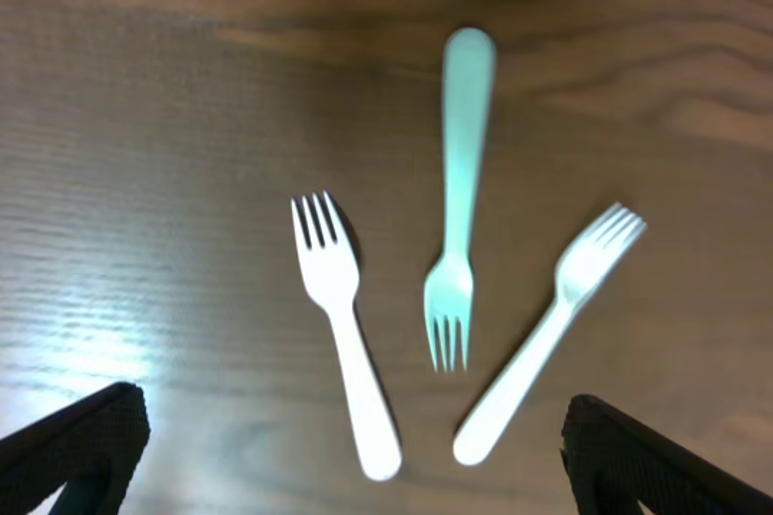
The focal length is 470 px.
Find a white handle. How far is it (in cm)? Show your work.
Position in the image: (493, 412)
Opposite edges: (459, 462), (565, 304)
Apparent size = √((565 − 459)² + (462 − 304)²) = 190 px
Physical size ≈ 10.7 cm
Depth = focal length × physical size / apparent size = 470 × 10.7 / 190 = 26.5 cm
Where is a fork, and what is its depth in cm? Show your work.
Position in the image: (601, 243)
Opposite edges: (455, 454), (626, 209)
Apparent size = √((626 − 455)² + (454 − 209)²) = 299 px
Physical size ≈ 16.4 cm
Depth = focal length × physical size / apparent size = 470 × 16.4 / 299 = 25.8 cm
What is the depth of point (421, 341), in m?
0.245
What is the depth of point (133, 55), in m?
0.190
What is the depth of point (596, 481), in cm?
8.4
